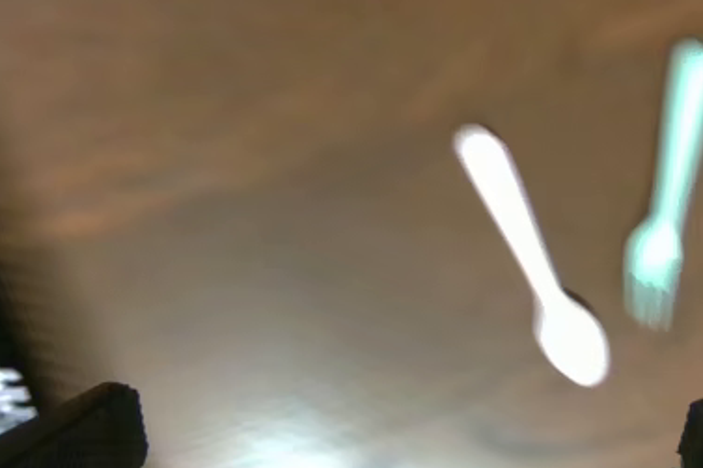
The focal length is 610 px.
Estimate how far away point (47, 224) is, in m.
0.34
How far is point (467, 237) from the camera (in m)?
0.35
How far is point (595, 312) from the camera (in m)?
0.35
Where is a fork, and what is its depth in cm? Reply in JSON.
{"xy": [696, 77], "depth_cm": 34.3}
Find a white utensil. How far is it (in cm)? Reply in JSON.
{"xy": [571, 338], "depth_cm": 35.0}
